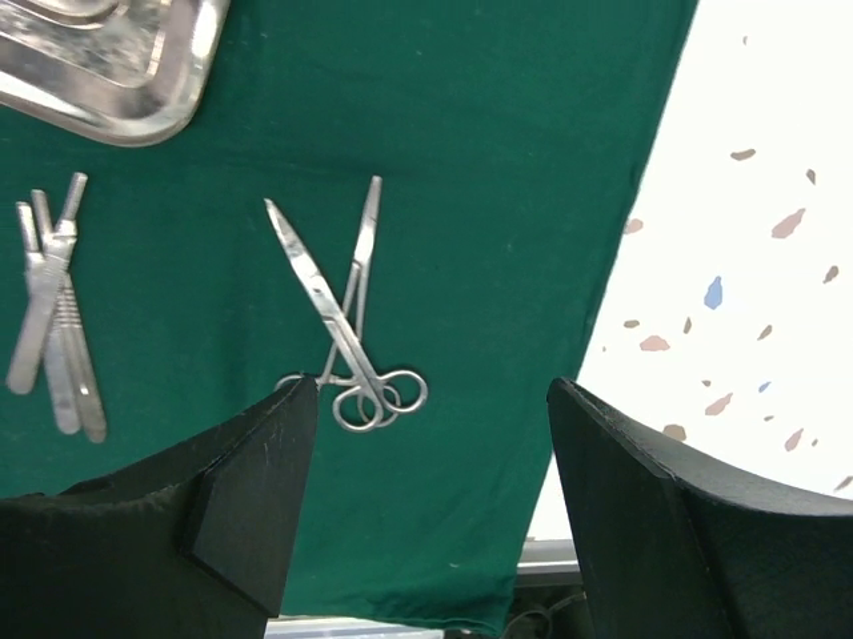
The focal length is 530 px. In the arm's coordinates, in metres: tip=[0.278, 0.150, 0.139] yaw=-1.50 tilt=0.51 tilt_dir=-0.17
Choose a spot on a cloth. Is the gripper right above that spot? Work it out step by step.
Cloth: pixel (504, 116)
Where the gripper would land: (401, 269)
Error right in the picture: about 0.049 m
Error up in the picture: about 0.074 m
Picture right, in the arm's axes = (cos(yaw), sin(yaw)) = (cos(-1.50), sin(-1.50)) = (0.071, -0.997)
Picture up, in the arm's axes = (-sin(yaw), cos(yaw)) = (0.997, 0.071)
Move = error right * picture right + error up * picture up = 0.049 * (0.071, -0.997) + 0.074 * (0.997, 0.071) = (0.077, -0.044) m
Target = tip + move = (0.278, 0.150) + (0.077, -0.044) = (0.355, 0.106) m
Distance to move = sqrt(0.077^2 + (-0.044)^2) = 0.089 m
Lined up (within 0.02 m)? 0.089 >= 0.02, so no
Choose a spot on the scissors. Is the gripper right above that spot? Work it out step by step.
Scissors: pixel (375, 389)
Where the gripper would land: (401, 269)
Error right in the picture: about -0.016 m
Error up in the picture: about -0.069 m
Picture right, in the arm's axes = (cos(yaw), sin(yaw)) = (cos(-1.50), sin(-1.50)) = (0.071, -0.997)
Picture up, in the arm's axes = (-sin(yaw), cos(yaw)) = (0.997, 0.071)
Move = error right * picture right + error up * picture up = -0.016 * (0.071, -0.997) + (-0.069) * (0.997, 0.071) = (-0.070, 0.011) m
Target = tip + move = (0.278, 0.150) + (-0.070, 0.011) = (0.208, 0.161) m
Distance to move = sqrt((-0.070)^2 + 0.011^2) = 0.071 m
Lined up (within 0.02 m)? 0.071 >= 0.02, so no
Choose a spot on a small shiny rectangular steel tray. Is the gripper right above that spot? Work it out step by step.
Small shiny rectangular steel tray: pixel (113, 72)
Where the gripper would land: (401, 269)
Error right in the picture: about -0.116 m
Error up in the picture: about 0.089 m
Picture right, in the arm's axes = (cos(yaw), sin(yaw)) = (cos(-1.50), sin(-1.50)) = (0.071, -0.997)
Picture up, in the arm's axes = (-sin(yaw), cos(yaw)) = (0.997, 0.071)
Move = error right * picture right + error up * picture up = -0.116 * (0.071, -0.997) + 0.089 * (0.997, 0.071) = (0.080, 0.122) m
Target = tip + move = (0.278, 0.150) + (0.080, 0.122) = (0.358, 0.272) m
Distance to move = sqrt(0.080^2 + 0.122^2) = 0.146 m
Lined up (within 0.02 m)? 0.146 >= 0.02, so no
